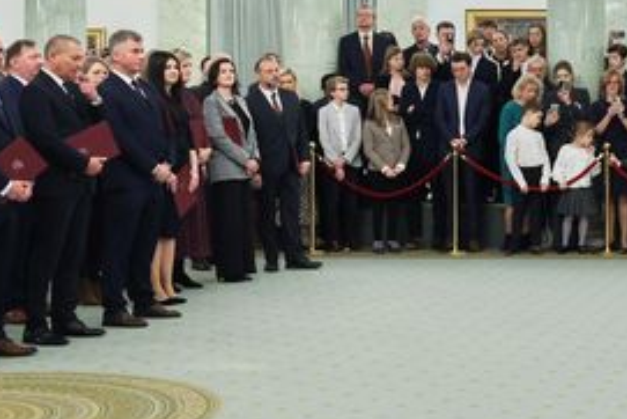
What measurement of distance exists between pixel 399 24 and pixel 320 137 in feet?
28.3

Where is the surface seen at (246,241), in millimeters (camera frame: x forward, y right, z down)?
(14310, -534, 256)

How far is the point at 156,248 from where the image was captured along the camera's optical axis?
12.5 metres

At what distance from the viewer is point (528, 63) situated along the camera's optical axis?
16.6m

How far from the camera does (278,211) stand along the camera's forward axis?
15409 millimetres

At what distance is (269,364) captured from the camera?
398 inches

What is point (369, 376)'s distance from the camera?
382 inches

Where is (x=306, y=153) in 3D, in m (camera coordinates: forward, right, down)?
(16.07, -0.06, -0.50)

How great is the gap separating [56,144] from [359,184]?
6620mm

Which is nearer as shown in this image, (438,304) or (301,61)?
(438,304)

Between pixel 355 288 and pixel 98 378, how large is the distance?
442 cm

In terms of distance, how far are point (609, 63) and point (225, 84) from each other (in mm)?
4743

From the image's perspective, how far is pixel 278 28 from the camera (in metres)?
25.6

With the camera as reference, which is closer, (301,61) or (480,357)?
(480,357)

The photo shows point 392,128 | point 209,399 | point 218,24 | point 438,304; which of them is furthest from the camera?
point 218,24

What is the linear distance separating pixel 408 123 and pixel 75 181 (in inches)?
257

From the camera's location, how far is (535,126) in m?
16.4

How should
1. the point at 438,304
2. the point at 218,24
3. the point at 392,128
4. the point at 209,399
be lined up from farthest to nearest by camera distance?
the point at 218,24, the point at 392,128, the point at 438,304, the point at 209,399

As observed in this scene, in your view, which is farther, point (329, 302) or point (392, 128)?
point (392, 128)

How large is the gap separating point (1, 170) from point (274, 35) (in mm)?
15786

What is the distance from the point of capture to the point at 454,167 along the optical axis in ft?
54.6

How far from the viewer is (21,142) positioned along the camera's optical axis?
10037 mm

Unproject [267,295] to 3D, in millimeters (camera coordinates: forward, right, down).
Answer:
(13380, -343, 635)
